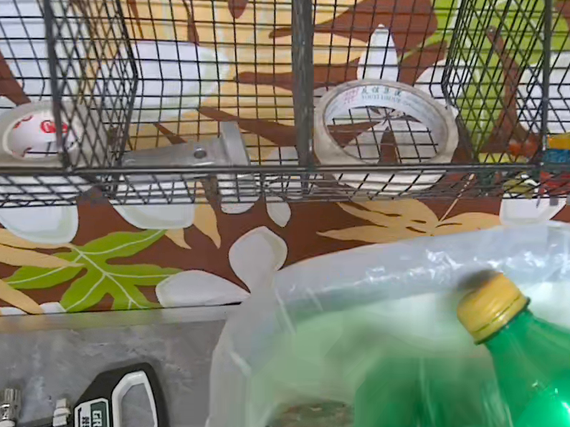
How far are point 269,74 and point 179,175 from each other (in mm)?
191

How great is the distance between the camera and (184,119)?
0.417m

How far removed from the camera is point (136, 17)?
360 mm

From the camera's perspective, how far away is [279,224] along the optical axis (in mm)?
507

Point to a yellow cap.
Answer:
[494, 309]

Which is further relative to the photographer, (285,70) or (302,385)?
(285,70)

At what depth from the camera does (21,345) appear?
0.525m

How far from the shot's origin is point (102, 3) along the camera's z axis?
34.6 centimetres

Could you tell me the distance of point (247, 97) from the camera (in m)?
0.407

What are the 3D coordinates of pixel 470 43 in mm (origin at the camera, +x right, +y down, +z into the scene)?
(145, -121, 382)

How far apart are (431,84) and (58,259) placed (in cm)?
40.4

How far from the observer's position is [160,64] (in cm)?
38.5

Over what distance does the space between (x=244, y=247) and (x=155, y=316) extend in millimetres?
138

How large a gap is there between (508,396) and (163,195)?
0.669 ft

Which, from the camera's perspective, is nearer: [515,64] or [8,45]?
[8,45]

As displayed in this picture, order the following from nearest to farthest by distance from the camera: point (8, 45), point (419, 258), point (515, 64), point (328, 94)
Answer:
point (419, 258) → point (328, 94) → point (8, 45) → point (515, 64)

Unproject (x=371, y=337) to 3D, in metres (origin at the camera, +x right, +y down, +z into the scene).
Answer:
(0.045, 0.060, 0.237)

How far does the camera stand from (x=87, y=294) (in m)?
0.560
